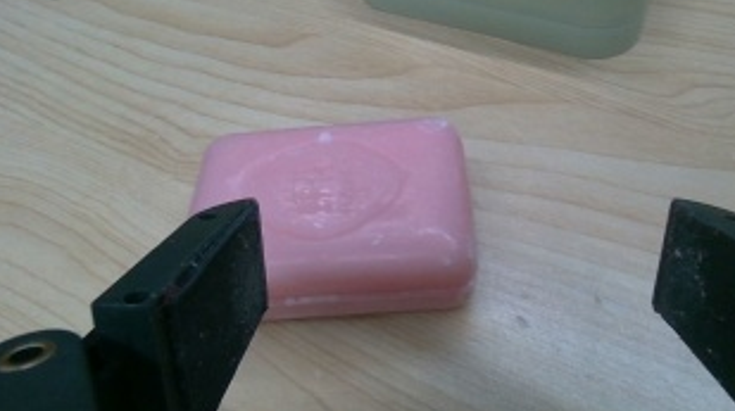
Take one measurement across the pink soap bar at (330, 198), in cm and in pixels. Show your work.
Actual span ≈ 5.3 cm
Edges: (324, 127), (340, 314)
Apparent span = √((340 − 324)² + (314 − 127)²) = 188 px
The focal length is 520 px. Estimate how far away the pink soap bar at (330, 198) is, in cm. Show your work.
Distance = focal length × actual span ÷ apparent span = 520 × 5.3 ÷ 188 = 14.7 cm
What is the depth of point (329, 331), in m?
0.15
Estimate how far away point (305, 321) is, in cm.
14.8
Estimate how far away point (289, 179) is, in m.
0.14
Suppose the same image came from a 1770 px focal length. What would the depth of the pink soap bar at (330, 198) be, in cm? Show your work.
Distance = focal length × actual span ÷ apparent span = 1770 × 5.3 ÷ 188 = 49.9 cm
